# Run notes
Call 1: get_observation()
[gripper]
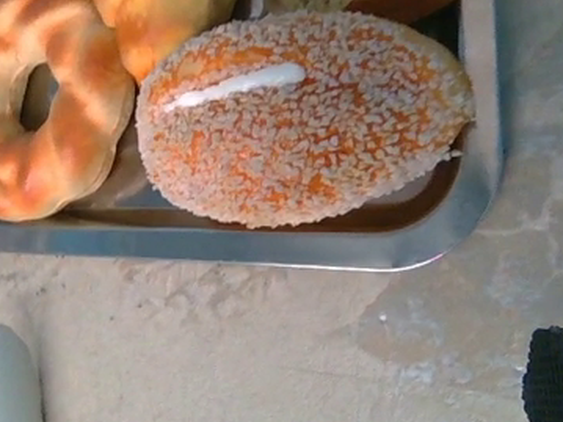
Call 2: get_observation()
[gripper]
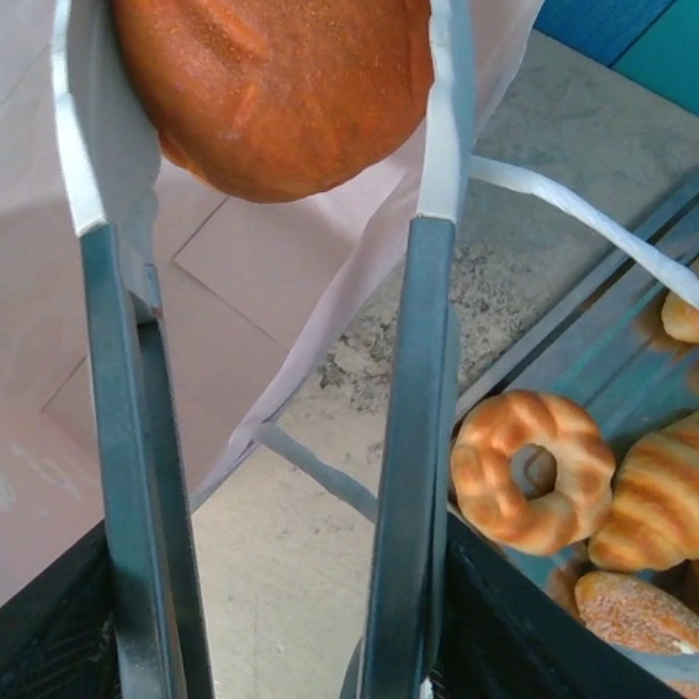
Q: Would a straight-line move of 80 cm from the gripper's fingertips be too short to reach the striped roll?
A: nope
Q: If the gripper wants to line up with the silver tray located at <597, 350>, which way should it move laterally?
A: right
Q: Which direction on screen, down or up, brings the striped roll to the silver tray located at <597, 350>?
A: up
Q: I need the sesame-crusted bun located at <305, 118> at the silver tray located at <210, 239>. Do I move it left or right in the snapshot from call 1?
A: left
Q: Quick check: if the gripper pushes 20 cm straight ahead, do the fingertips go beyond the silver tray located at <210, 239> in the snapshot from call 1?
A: yep
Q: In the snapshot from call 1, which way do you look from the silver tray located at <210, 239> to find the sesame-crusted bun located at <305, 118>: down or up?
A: up
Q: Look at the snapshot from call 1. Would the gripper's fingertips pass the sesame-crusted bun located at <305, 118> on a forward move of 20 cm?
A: yep
